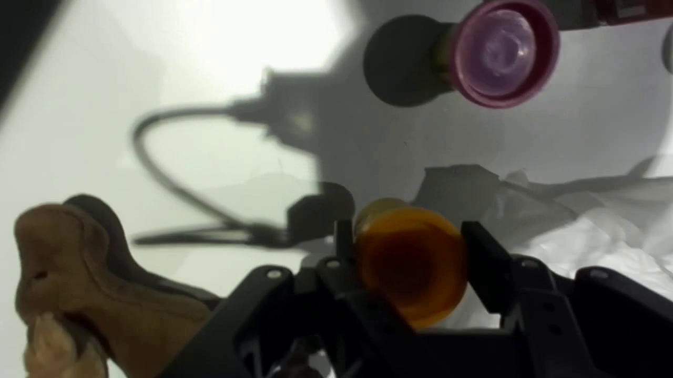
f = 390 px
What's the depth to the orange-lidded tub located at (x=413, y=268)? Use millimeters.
159 mm
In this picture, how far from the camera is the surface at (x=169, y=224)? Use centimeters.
25.2 cm
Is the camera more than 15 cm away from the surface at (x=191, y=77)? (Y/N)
Y
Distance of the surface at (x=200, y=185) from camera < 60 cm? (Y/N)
Y
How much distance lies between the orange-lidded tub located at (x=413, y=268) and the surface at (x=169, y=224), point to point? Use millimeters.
169 mm
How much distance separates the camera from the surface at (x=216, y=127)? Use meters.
0.234 m
